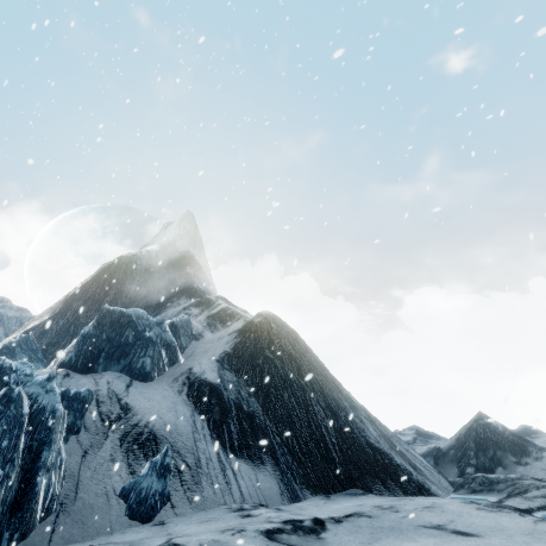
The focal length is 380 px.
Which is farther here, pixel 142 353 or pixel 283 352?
pixel 283 352

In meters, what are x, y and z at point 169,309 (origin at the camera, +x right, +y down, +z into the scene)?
(-8.93, 3.27, 32.67)

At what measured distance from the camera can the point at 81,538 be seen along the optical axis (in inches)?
420

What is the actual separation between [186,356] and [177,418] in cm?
682

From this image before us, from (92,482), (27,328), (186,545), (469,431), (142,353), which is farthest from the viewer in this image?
(27,328)

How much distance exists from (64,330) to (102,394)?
65.8ft

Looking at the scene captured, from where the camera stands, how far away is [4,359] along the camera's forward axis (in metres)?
14.6

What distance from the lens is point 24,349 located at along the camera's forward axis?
99.5 feet

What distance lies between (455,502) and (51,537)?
39.6 feet

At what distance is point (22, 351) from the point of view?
3004 centimetres

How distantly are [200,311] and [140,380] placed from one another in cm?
1198

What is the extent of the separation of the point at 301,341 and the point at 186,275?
708 inches

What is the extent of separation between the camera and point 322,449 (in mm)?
17843

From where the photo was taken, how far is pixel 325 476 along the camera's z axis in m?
16.6

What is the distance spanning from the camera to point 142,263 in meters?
44.1

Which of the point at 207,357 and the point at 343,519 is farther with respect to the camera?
the point at 207,357

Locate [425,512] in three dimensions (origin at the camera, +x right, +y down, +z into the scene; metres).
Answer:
(4.49, 7.10, 11.56)

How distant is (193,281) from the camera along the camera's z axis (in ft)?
125

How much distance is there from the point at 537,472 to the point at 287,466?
17.3m

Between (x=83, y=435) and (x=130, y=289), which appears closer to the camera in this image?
(x=83, y=435)

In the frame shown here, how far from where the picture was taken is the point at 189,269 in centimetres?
4147

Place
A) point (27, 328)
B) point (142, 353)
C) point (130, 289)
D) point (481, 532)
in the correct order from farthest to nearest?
point (130, 289), point (27, 328), point (142, 353), point (481, 532)

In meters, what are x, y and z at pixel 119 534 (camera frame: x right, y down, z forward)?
(-4.27, 7.29, 10.70)
